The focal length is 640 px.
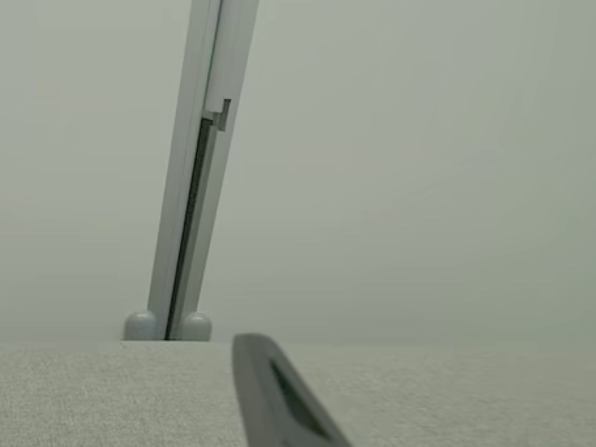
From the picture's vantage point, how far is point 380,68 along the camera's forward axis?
79.1 centimetres

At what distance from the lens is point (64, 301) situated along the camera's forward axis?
720mm

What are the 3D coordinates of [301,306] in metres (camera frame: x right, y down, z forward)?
(0.004, 0.109, 0.859)

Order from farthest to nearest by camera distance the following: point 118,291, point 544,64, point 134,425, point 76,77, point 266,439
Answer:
point 544,64
point 118,291
point 76,77
point 134,425
point 266,439

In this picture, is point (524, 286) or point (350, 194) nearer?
point (350, 194)

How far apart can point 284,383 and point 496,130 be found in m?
0.83

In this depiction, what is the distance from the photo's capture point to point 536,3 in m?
0.84

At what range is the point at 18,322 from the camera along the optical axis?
70.4 cm

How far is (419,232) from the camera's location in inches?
34.93

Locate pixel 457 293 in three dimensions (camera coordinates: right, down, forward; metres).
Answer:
(0.208, 0.099, 0.946)

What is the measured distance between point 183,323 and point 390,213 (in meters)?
0.29

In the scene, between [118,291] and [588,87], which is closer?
[118,291]

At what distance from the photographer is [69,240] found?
0.70 meters

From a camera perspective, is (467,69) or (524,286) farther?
(524,286)

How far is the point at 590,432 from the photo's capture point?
0.45 metres

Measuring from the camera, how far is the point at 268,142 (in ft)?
2.51

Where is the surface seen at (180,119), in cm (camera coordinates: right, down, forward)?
(-12.8, -11.5, 71.5)

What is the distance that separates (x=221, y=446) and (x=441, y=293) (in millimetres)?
648

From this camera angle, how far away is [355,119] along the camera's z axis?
799 millimetres

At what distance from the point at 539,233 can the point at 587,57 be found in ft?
0.73

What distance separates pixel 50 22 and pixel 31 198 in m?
0.18

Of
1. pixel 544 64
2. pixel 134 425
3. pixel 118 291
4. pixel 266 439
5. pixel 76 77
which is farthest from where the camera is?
pixel 544 64

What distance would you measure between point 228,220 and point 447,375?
1.161 ft
